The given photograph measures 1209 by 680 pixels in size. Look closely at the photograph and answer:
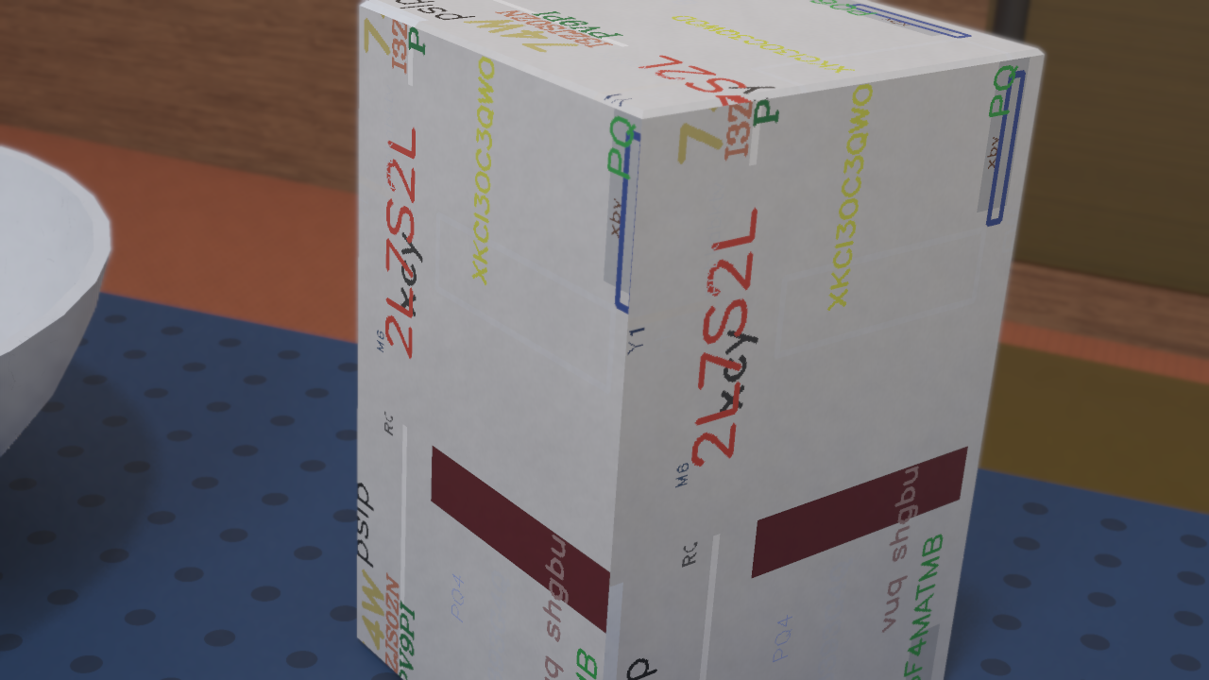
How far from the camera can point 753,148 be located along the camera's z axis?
0.723 feet

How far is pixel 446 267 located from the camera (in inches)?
9.81

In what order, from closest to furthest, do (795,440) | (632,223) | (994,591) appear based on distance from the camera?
1. (632,223)
2. (795,440)
3. (994,591)

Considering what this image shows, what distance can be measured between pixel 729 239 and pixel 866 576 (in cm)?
7.2

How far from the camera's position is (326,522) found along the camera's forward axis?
1.097ft

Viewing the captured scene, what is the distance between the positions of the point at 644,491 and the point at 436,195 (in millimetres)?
53

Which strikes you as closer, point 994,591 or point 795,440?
point 795,440

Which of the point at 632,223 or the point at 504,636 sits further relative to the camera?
the point at 504,636

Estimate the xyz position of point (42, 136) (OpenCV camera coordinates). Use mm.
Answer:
(-1130, -409, 3465)

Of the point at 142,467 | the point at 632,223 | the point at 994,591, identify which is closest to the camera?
the point at 632,223

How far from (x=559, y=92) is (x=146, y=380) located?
200 millimetres

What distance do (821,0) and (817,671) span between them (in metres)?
0.106

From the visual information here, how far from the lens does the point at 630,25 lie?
24.9cm

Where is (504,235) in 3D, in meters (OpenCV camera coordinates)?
(-0.014, -0.014, 0.235)

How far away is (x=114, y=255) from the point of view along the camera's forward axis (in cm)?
288.7

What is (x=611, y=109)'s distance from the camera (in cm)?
21.1

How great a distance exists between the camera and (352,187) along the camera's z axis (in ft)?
10.666

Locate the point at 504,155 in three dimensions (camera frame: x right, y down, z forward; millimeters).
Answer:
(-13, -25, 232)

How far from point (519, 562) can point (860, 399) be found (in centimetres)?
5.5

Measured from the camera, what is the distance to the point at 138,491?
34.1 centimetres

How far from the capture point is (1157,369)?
8.862ft

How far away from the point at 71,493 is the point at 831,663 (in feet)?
0.517
